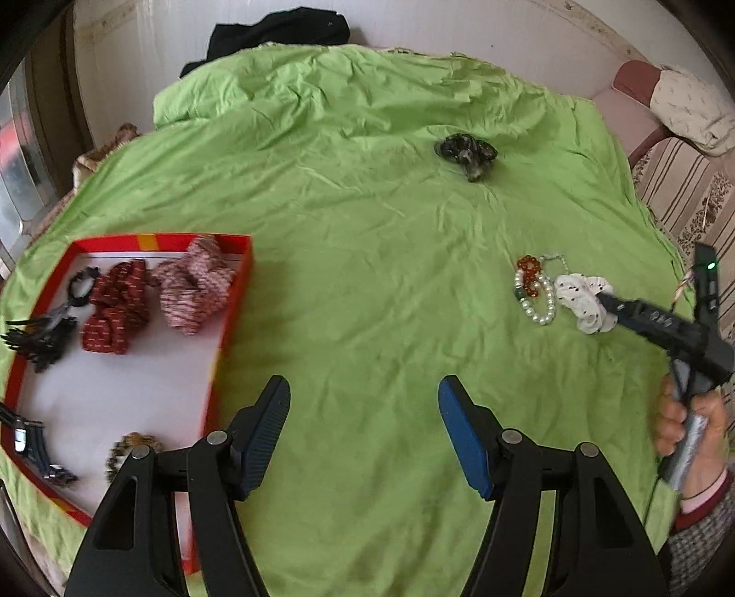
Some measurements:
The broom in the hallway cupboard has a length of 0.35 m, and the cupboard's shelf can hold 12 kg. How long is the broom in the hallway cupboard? The broom is 0.35 m long.
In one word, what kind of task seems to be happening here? Sorting
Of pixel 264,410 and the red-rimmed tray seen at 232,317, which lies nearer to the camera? Pixel 264,410
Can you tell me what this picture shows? A hand-held gripper is picking up a white scrunchie beside some beaded jewelry on a green cloth, with a red-rimmed tray of scrunchies and other accessories on the left.
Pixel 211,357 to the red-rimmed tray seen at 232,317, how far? Roughly 3.5 centimetres
